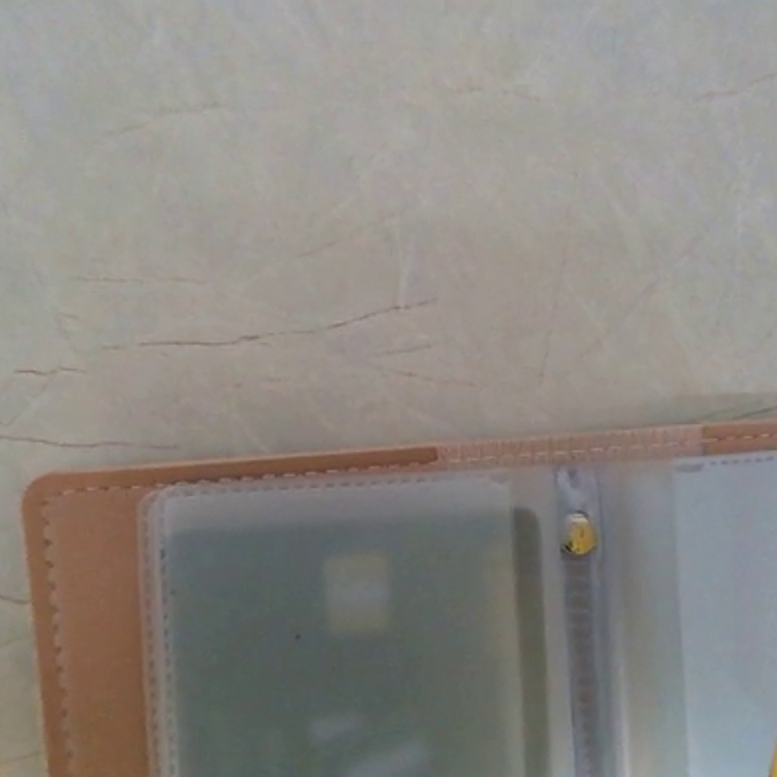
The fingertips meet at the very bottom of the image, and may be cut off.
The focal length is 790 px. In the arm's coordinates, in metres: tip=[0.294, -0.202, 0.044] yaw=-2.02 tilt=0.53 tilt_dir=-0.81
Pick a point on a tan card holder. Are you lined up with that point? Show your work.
Tan card holder: pixel (78, 515)
Spot straight below the gripper: (346, 699)
Error right in the picture ≈ -0.038 m
Error up in the picture ≈ 0.028 m
Picture right, in the arm's axes = (cos(yaw), sin(yaw)) = (cos(-2.02), sin(-2.02)) = (-0.434, -0.901)
Picture up, in the arm's axes = (-sin(yaw), cos(yaw)) = (0.901, -0.434)
Move = error right · picture right + error up · picture up = -0.038 · (-0.434, -0.901) + 0.028 · (0.901, -0.434) = (0.042, 0.022) m
Target = tip + move = (0.294, -0.202) + (0.042, 0.022) = (0.336, -0.180) m
Distance to move = √(0.042² + 0.022²) = 0.047 m
Lined up (within 0.02 m)? 0.047 ≥ 0.02, so no
